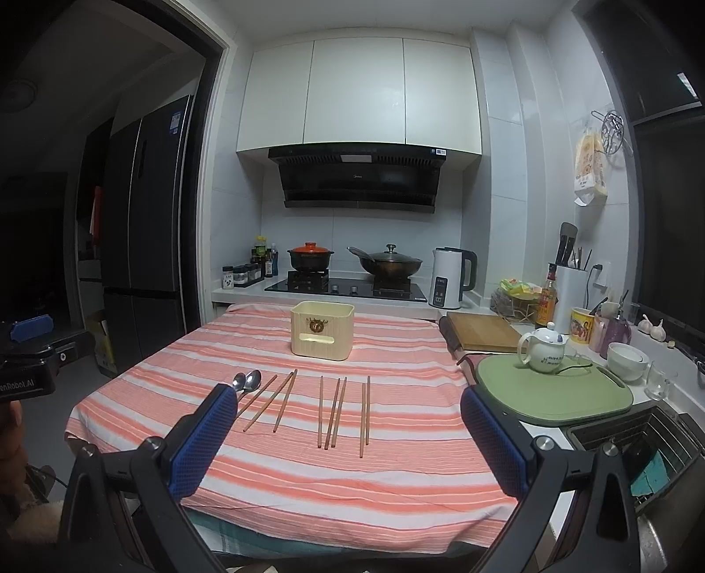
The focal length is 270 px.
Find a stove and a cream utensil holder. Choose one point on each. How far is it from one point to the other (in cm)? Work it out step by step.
Stove: at (312, 283), depth ≈ 136.3 cm
Cream utensil holder: at (321, 327), depth ≈ 70.0 cm
Offset across the image ≈ 20.0 cm
Depth offset = 136.3 - 70.0 = 66.3 cm
Straight-line distance = sqrt(offset across the image^2 + depth offset^2) = sqrt(20.0^2 + 66.3^2) = 69.3 cm
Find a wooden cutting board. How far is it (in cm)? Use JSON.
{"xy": [488, 333], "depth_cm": 72.3}
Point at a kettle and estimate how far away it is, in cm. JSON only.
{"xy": [451, 281], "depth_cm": 101.6}
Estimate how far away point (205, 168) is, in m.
0.981
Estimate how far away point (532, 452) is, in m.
0.061
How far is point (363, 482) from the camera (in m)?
0.321
